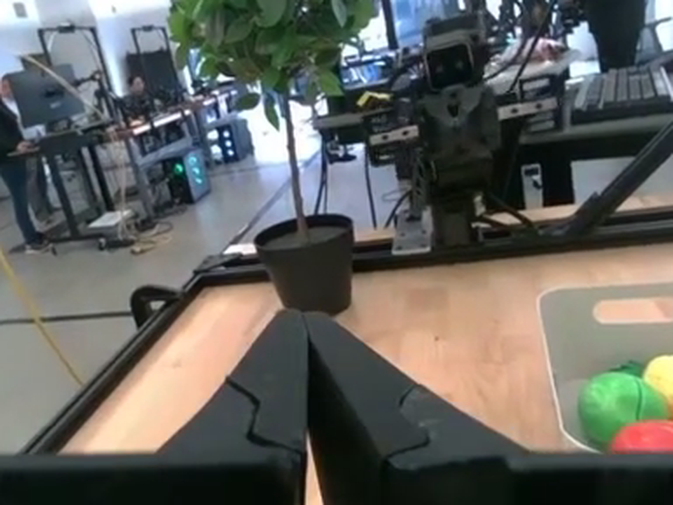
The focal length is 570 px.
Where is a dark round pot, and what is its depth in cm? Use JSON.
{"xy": [308, 266], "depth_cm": 63.2}
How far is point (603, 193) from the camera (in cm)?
65.3
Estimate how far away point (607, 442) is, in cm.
35.6
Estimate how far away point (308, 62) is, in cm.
56.1
